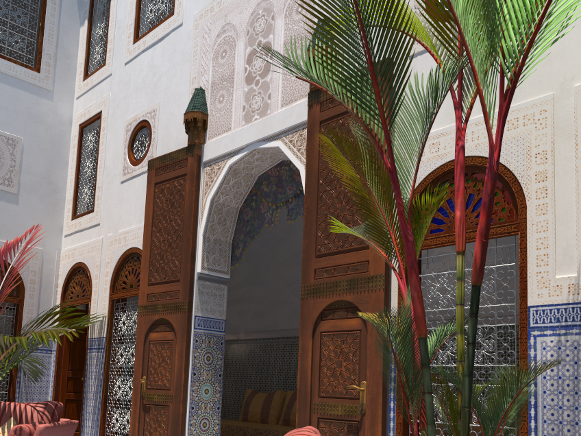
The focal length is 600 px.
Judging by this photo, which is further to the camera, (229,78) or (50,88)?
(50,88)

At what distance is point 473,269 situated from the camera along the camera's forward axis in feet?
5.85

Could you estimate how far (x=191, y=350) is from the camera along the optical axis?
4.02 m

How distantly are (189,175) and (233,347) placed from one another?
11.4ft

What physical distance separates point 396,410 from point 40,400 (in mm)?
3980

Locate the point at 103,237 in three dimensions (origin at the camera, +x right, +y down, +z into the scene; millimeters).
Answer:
(-1641, 174, 5309)

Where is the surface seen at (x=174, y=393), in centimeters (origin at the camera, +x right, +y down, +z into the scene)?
(-79, 118, 395)

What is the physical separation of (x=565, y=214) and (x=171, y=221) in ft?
9.09

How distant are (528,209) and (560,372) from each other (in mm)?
693

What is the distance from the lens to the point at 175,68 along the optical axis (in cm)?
497

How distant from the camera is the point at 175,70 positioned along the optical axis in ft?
16.3

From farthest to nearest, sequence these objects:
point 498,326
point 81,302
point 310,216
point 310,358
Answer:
point 81,302 > point 498,326 > point 310,216 > point 310,358

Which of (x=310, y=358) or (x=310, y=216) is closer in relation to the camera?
(x=310, y=358)

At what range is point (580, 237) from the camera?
2.39 meters

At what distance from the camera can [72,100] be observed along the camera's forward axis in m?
6.32

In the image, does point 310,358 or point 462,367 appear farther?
point 310,358

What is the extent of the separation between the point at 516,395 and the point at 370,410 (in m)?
1.13

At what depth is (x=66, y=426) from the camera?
375 centimetres

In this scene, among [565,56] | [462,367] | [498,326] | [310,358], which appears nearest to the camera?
[462,367]

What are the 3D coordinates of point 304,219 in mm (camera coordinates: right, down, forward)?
(79, 13, 3435)

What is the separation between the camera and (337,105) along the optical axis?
346 centimetres

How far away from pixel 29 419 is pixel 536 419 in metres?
3.16

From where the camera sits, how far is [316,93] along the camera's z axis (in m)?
3.60
